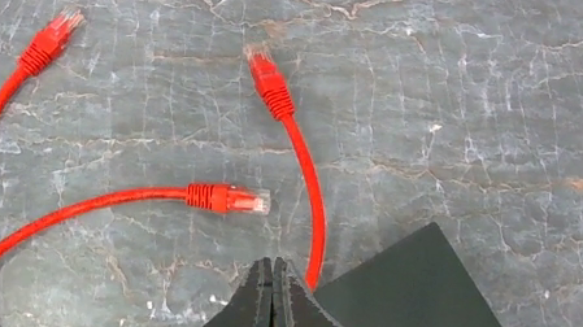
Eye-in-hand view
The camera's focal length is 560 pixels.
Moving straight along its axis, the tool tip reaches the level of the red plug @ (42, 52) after 0.168 m.
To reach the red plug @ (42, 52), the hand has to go left.
